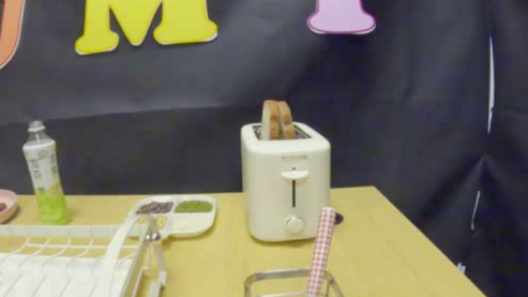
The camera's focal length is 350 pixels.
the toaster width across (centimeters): 12
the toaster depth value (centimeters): 45
